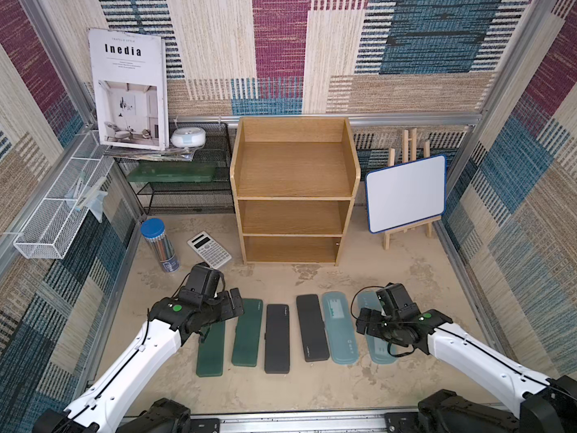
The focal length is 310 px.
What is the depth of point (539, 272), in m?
0.79
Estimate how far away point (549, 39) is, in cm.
74.4
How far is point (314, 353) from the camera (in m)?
0.85
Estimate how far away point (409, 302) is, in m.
0.68
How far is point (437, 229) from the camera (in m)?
1.19
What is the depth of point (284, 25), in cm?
77.1
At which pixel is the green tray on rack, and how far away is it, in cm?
(144, 171), 100.9 cm
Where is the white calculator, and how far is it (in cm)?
(202, 243), 112.2 cm
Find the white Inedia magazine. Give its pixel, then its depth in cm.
(130, 68), 77.2 cm
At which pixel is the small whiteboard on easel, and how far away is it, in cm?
(398, 196), 100.5 cm
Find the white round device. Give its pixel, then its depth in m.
(184, 137), 0.891 m
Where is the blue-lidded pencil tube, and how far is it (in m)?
(153, 229), 0.908 m
